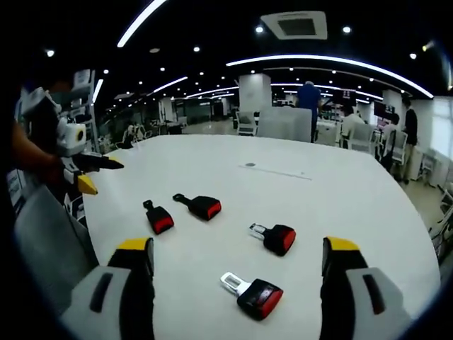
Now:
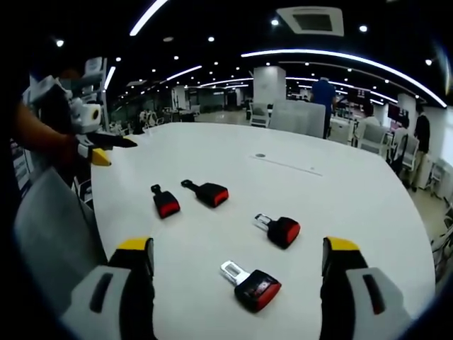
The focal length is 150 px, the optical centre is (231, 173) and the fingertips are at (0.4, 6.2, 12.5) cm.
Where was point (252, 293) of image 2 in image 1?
[255, 302]
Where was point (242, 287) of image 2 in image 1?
[244, 298]
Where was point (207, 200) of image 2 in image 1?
[200, 214]
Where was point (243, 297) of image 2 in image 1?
[247, 307]
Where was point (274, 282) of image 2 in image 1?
[276, 290]
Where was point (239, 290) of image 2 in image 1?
[242, 301]
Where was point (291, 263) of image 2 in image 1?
[289, 270]
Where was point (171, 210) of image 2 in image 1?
[165, 225]
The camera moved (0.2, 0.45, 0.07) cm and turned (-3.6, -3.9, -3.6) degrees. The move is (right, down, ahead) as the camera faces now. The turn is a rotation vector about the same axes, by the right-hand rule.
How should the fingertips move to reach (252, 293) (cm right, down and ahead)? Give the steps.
Match in image 1: (255, 302)
Lens distortion: too large to triangulate
Depth by eye ~ 13.4 cm
Right of the camera ~ 2.5 cm
Down from the camera ~ 14.3 cm
From the fingertips = (right, down, depth) - fingertips = (2.5, 14.3, 13.4) - (0.4, 6.2, 12.5) = (2.1, 8.1, 0.9) cm
Between the fingers? no
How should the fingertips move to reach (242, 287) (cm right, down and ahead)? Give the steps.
Match in image 1: (244, 298)
Lens distortion: too large to triangulate
Depth by eye ~ 14.3 cm
Right of the camera ~ 1.3 cm
Down from the camera ~ 14.0 cm
From the fingertips = (right, down, depth) - fingertips = (1.3, 14.0, 14.3) - (0.4, 6.2, 12.5) = (0.9, 7.8, 1.8) cm
Between the fingers? no
